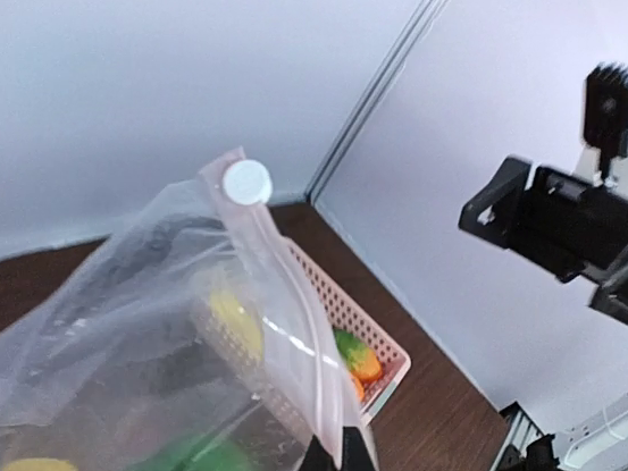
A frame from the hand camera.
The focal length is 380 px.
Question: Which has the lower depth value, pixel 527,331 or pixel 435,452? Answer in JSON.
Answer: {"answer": "pixel 435,452"}

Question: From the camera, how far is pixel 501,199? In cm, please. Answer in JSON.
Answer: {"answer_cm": 22.8}

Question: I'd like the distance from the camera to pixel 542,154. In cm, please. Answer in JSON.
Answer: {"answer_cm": 61.5}

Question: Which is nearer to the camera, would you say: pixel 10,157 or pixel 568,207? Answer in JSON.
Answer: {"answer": "pixel 568,207"}

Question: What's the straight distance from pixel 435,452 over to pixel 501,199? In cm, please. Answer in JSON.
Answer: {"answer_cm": 49.9}

